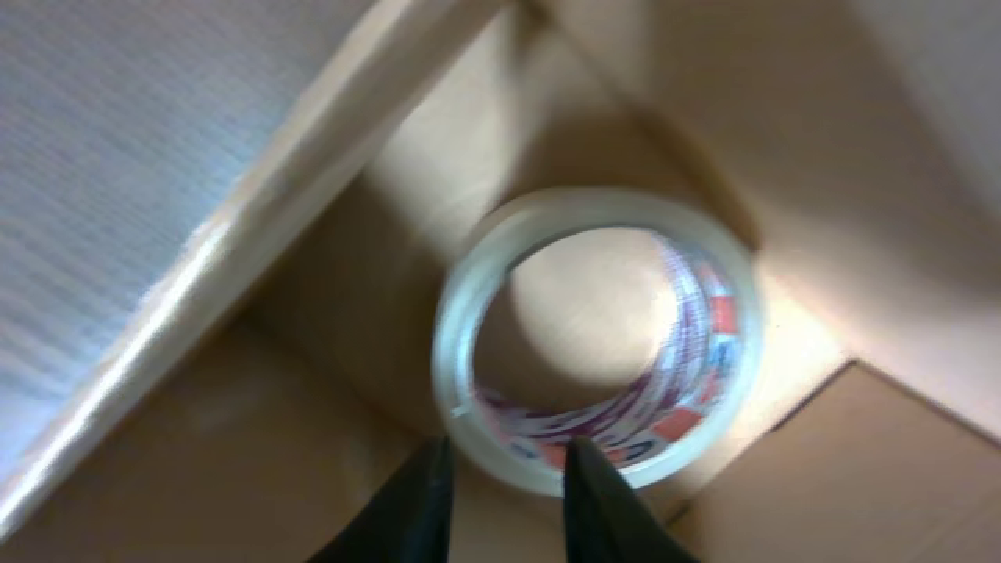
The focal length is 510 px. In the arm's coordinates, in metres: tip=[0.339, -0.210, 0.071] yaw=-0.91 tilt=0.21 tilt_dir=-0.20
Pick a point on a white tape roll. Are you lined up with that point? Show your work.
White tape roll: at (654, 427)
Where the gripper would land: (474, 353)
Gap right in the picture ≈ 0.058 m
Gap up in the picture ≈ -0.034 m
Picture right, in the arm's axes = (cos(yaw), sin(yaw)) = (cos(-0.91), sin(-0.91)) = (0.614, -0.790)
Picture up, in the arm's axes = (-sin(yaw), cos(yaw)) = (0.790, 0.614)
Move = gap right * picture right + gap up * picture up = 0.058 * (0.614, -0.790) + (-0.034) * (0.790, 0.614) = (0.009, -0.067) m
New position = tip + move = (0.339, -0.210) + (0.009, -0.067) = (0.348, -0.277) m
Length of the move = sqrt(0.009^2 + (-0.067)^2) = 0.068 m
Lined up (within 0.02 m)? 0.068 >= 0.02, so no
